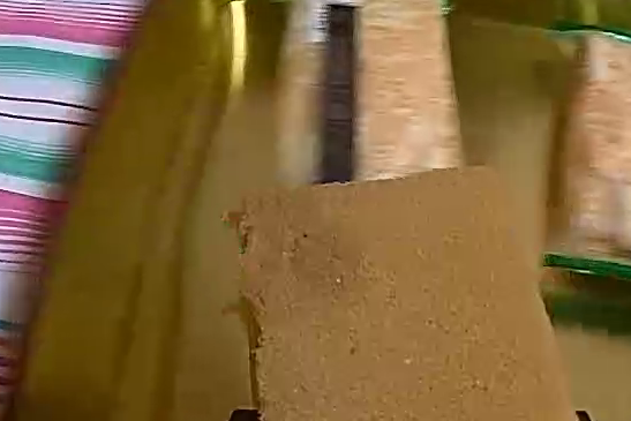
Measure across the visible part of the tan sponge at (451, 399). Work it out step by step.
Actual span ≈ 4.3 cm
Edge pixels: (260, 419), (569, 388)
Span in the image = √((569 - 260)² + (419 - 388)²) = 311 px
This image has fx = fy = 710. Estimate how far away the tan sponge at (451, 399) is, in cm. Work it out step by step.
Depth = focal length · actual span / span in the image = 710 · 4.3 / 311 = 9.8 cm
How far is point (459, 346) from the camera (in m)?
0.100
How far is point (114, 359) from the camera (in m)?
0.149
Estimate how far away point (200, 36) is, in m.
0.204
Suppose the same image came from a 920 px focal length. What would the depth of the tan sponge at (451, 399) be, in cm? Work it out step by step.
Depth = focal length · actual span / span in the image = 920 · 4.3 / 311 = 12.7 cm
